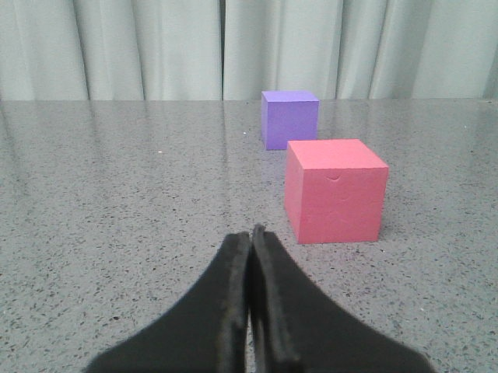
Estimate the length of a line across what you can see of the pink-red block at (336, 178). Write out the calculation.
True span ≈ 8.3 cm
Edge pixels: (336, 139), (336, 242)
Apparent span = 242 - 139 = 103 px
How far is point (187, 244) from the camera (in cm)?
27.8
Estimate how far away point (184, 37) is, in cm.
66.6
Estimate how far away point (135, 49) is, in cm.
67.1
